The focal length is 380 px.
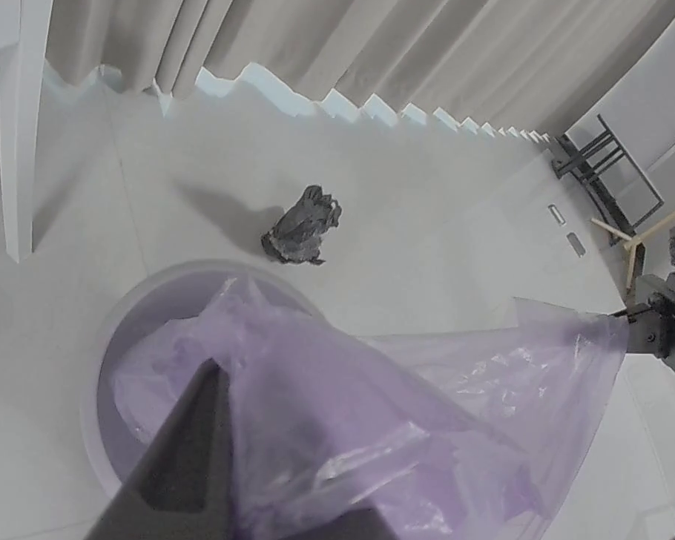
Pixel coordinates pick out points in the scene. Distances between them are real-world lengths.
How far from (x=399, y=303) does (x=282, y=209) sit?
1.016ft

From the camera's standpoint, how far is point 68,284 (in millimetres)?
433

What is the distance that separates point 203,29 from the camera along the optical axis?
545 millimetres

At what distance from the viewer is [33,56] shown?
0.587 feet

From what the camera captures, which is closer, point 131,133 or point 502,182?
point 131,133

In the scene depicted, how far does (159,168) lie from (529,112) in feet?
6.70

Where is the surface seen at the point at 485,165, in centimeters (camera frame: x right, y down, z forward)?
(61.7, -39.2, 154.1)

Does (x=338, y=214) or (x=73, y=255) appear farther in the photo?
(x=338, y=214)

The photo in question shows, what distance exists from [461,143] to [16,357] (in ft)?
5.14

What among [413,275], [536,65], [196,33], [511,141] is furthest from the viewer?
[511,141]

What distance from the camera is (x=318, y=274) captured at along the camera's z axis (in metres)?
0.72

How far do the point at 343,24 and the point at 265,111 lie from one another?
0.28 meters

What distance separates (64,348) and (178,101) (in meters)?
0.55

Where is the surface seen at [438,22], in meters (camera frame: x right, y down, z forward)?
(0.327, -0.669, 0.956)

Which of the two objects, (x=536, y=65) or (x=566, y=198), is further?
(x=566, y=198)

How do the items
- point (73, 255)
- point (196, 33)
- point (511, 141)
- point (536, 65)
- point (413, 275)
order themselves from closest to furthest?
point (73, 255)
point (196, 33)
point (413, 275)
point (536, 65)
point (511, 141)

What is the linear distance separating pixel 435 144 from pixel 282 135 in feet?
2.33

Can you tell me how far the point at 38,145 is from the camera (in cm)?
46.7

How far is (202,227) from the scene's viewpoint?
24.04 inches

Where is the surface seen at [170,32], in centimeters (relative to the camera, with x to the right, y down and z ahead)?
(-27.8, -40.9, 53.4)

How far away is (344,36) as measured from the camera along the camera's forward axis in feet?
2.54

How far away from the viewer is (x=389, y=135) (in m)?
1.17

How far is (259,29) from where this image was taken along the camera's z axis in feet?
2.21
